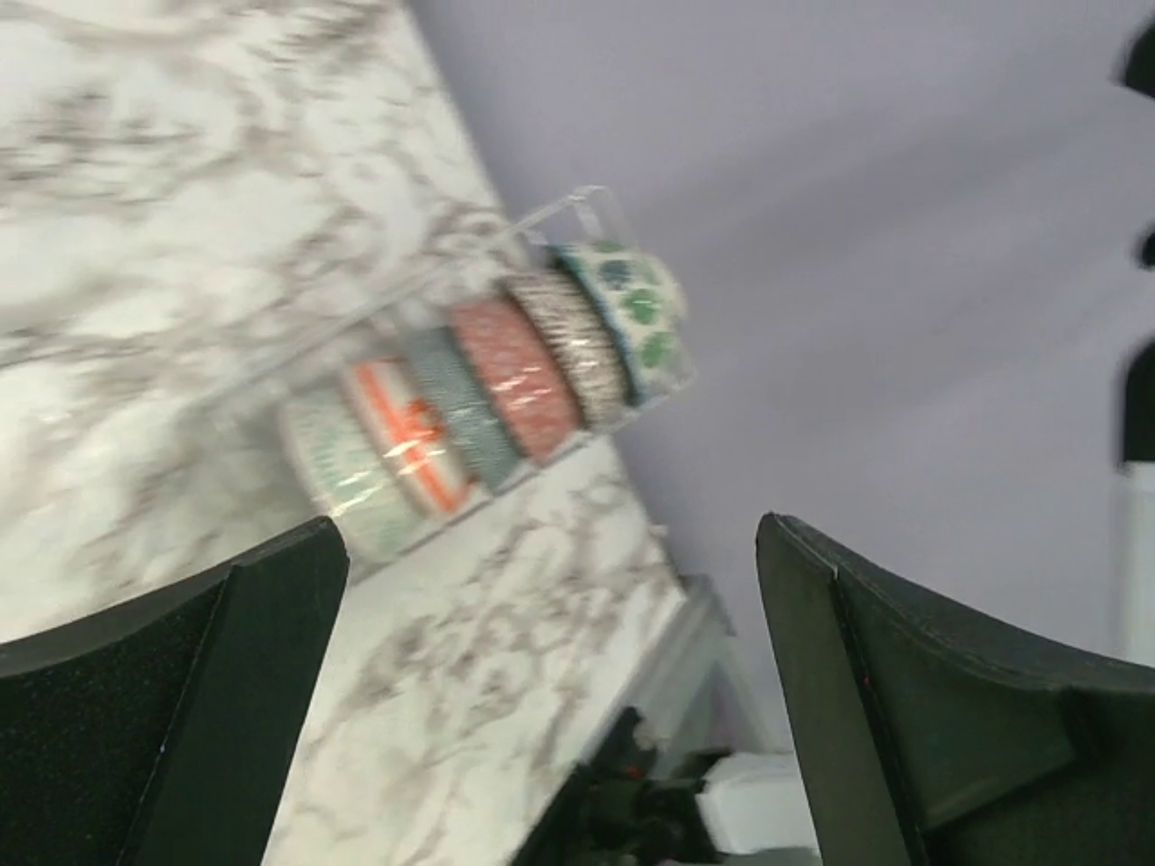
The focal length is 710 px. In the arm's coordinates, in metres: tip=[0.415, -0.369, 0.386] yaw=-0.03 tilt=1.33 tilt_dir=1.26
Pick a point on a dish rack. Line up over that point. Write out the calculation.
Dish rack: at (239, 423)
Spot straight below the gripper: (61, 622)
Offset right in the image ≈ 0.073 m
Offset up in the image ≈ 0.133 m
Image right, in the arm's axes = (cos(yaw), sin(yaw)) = (cos(-0.03), sin(-0.03)) = (1.000, -0.030)
Image up, in the arm's axes = (-sin(yaw), cos(yaw)) = (0.030, 1.000)
Move = offset right * image right + offset up * image up = 0.073 * (1.000, -0.030) + 0.133 * (0.030, 1.000) = (0.077, 0.131) m
New position = tip + move = (0.415, -0.369) + (0.077, 0.131) = (0.492, -0.238) m
Length of the move = sqrt(0.077^2 + 0.131^2) = 0.152 m
Lined up already (within 0.02 m)? 0.152 >= 0.02, so no
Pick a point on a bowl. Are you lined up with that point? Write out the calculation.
Bowl: at (531, 396)
Spot straight below the gripper: (61, 622)
Offset right in the image ≈ 0.155 m
Offset up in the image ≈ 0.124 m
Image right, in the arm's axes = (cos(yaw), sin(yaw)) = (cos(-0.03), sin(-0.03)) = (1.000, -0.030)
Image up, in the arm's axes = (-sin(yaw), cos(yaw)) = (0.030, 1.000)
Move = offset right * image right + offset up * image up = 0.155 * (1.000, -0.030) + 0.124 * (0.030, 1.000) = (0.159, 0.119) m
New position = tip + move = (0.415, -0.369) + (0.159, 0.119) = (0.574, -0.250) m
Length of the move = sqrt(0.159^2 + 0.119^2) = 0.199 m
Lined up (within 0.02 m)? 0.199 >= 0.02, so no
